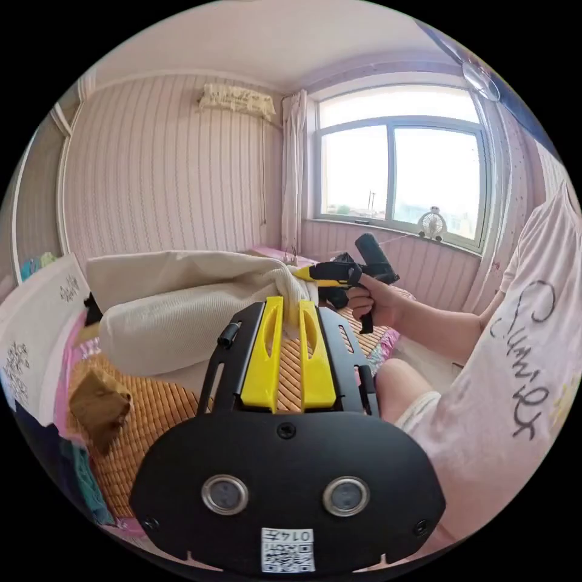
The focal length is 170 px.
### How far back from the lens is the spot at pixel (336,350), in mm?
Estimated at 81 millimetres.

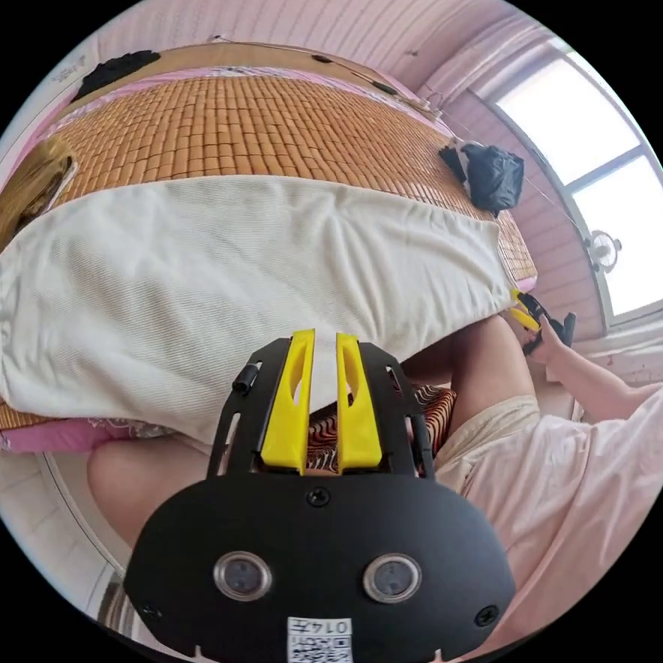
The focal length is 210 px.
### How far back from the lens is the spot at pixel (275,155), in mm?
Estimated at 265 millimetres.

